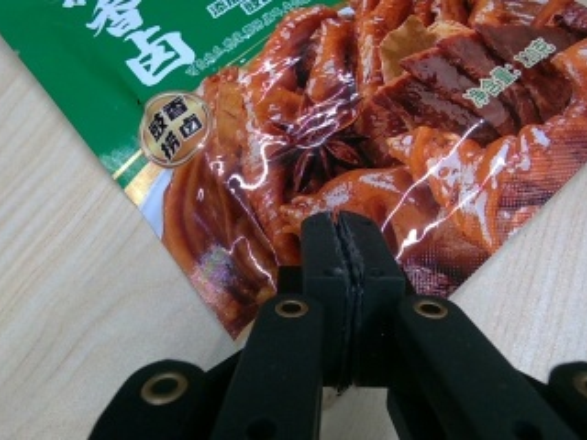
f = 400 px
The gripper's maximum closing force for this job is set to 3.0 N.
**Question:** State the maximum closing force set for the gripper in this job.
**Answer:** 3.0 N

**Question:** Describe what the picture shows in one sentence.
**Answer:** A black gripper is positioned over a glossy food packet with Chinese writing and a picture of braised, reddish-brown food, lying on a pale wood-grain surface.

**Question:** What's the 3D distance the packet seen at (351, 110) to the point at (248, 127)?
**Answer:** 1.3 inches.

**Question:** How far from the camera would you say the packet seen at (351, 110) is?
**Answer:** 4.8 inches.

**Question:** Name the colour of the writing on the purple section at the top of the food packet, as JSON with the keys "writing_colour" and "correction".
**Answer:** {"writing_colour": "white", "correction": "The section at the top of the packet is green, not purple."}

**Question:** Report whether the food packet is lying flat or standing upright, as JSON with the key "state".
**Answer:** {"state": "lying flat"}

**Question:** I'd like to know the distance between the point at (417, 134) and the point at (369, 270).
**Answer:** 2.3 inches.

